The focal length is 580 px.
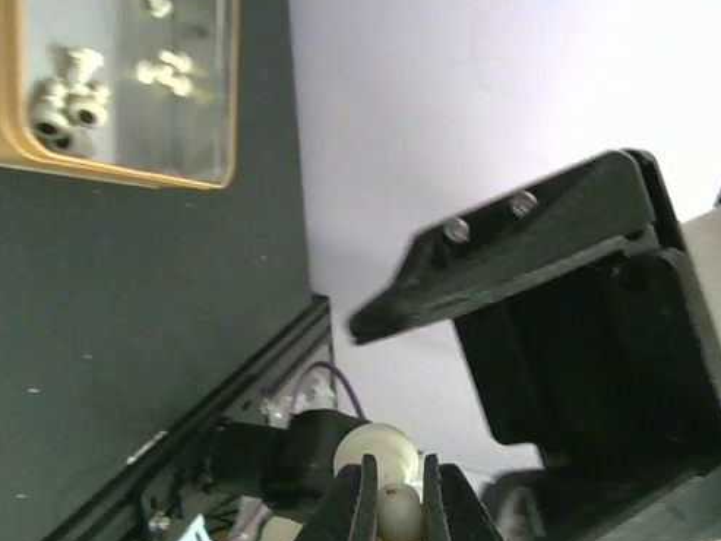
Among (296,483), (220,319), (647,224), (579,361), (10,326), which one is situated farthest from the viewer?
(220,319)

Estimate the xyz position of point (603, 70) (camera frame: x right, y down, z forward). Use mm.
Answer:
(263, -216, 611)

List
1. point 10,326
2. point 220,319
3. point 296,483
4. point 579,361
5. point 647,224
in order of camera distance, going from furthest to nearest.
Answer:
point 220,319
point 296,483
point 10,326
point 579,361
point 647,224

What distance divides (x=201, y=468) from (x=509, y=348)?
0.402 meters

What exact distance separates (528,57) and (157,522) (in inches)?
22.91

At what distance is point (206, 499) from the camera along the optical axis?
509 mm

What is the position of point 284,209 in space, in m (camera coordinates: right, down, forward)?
(-0.084, -0.068, 0.654)

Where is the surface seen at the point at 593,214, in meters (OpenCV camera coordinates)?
(0.051, -0.012, 0.123)

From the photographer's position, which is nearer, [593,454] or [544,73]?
[593,454]

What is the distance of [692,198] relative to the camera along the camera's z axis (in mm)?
614

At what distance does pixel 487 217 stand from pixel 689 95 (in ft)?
1.838

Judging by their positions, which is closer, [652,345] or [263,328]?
[652,345]

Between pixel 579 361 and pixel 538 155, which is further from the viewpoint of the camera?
pixel 538 155

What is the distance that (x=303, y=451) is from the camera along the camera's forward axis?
458 mm

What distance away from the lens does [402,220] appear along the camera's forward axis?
73.5cm

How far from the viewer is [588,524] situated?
112 millimetres

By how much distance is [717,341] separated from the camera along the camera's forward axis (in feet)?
0.459

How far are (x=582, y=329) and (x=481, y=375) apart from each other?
0.034 m

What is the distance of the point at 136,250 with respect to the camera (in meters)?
0.425

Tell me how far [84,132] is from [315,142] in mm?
403

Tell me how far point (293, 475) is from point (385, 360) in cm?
36.7

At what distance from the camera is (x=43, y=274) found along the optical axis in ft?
1.141

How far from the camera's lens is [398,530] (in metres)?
0.083
